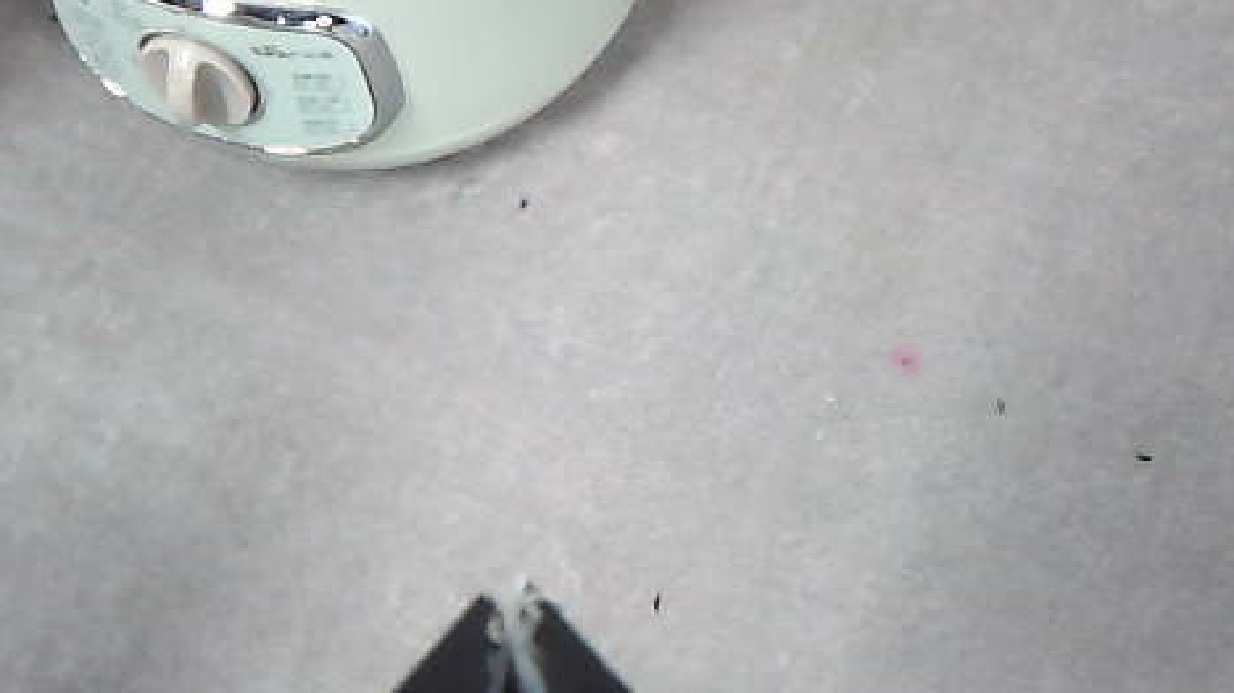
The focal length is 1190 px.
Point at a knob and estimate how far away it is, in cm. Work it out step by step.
Position in the image: (204, 88)
Endpoints: (148, 80), (251, 80)
Apparent size = 251 − 148 = 103 px
Actual size ≈ 3.6 cm
Depth = focal length × actual size / apparent size = 1190 × 3.6 / 103 = 41.6 cm
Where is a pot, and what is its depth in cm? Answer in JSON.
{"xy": [370, 14], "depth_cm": 37.1}
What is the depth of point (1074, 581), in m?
0.424
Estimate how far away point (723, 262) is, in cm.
46.8
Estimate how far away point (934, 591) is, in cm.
42.4
